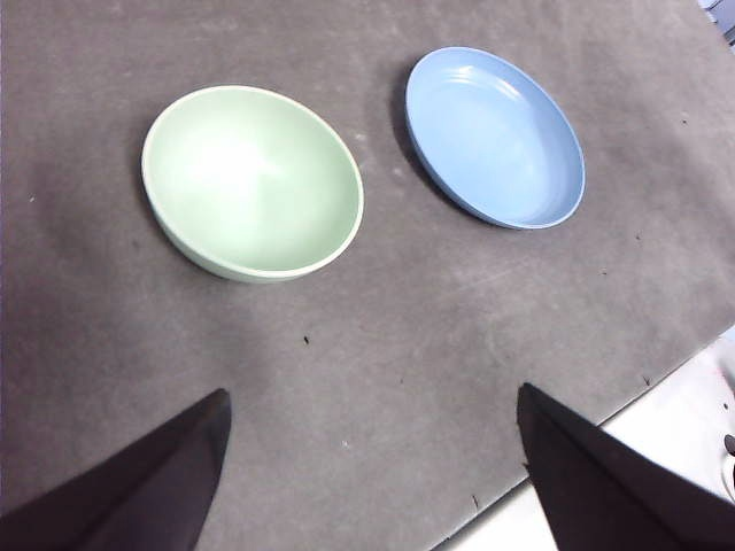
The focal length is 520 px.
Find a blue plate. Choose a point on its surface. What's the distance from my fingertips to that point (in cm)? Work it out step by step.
Where the fingertips would meet: at (380, 401), depth ≈ 12.3 cm
Blue plate: at (496, 142), depth ≈ 51.6 cm
Forward = object depth - fingertip depth = 51.6 - 12.3 = 39.3 cm
Right of the fingertips ≈ 11.8 cm
Down from the fingertips ≈ -16.1 cm
Total distance = √(forward² + right² + down²) = √(39.3² + 11.8² + (-16.1)²) = 44.1 cm
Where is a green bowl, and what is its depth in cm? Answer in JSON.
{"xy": [254, 184], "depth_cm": 37.7}
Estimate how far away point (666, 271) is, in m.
0.557
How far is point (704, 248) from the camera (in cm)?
60.5
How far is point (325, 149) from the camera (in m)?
0.370
